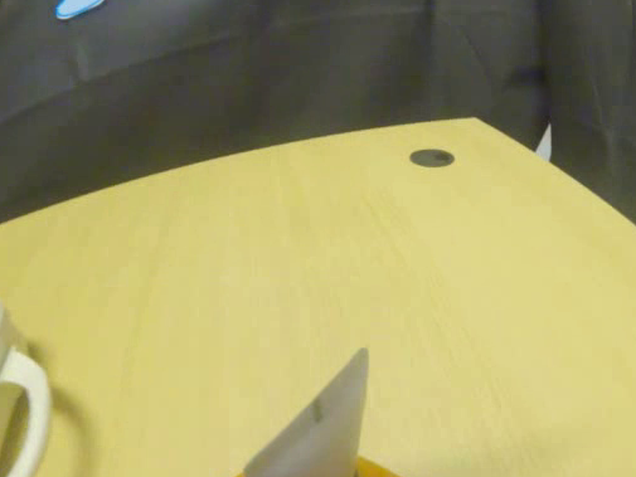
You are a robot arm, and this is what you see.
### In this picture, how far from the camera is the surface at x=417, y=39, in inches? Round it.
25 in

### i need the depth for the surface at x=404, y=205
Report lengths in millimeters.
405 mm

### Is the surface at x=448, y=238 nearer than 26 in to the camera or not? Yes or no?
Yes

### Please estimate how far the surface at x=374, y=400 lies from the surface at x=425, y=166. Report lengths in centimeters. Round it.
34 cm

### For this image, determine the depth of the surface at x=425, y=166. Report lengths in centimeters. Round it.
47 cm

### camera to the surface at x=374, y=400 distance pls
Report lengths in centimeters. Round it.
22 cm

